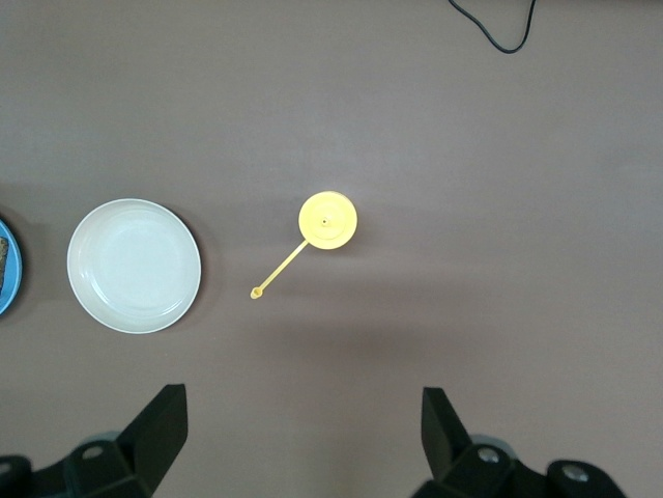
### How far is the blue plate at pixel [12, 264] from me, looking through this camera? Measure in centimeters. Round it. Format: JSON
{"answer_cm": 60}

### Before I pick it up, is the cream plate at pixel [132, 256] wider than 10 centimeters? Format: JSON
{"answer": true}

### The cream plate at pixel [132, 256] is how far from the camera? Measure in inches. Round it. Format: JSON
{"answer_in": 24}

